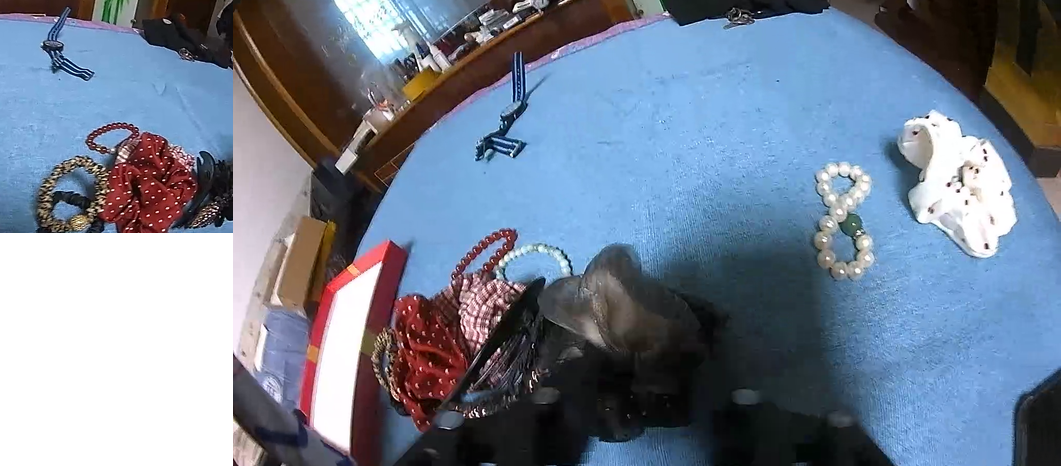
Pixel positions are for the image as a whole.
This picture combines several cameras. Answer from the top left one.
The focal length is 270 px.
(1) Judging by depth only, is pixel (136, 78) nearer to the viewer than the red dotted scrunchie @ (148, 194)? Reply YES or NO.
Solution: NO
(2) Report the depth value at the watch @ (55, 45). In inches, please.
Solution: 19.0 inches
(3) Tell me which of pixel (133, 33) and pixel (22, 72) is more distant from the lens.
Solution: pixel (133, 33)
